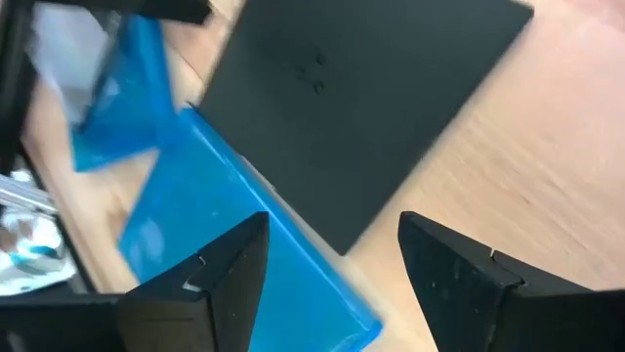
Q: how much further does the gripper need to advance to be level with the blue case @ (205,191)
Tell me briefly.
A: 9.6 cm.
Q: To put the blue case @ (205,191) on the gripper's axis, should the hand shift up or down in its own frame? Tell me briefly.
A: It's down in the gripper's frame.
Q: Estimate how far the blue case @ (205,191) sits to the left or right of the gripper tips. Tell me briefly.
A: Around 8.0 cm to the left.
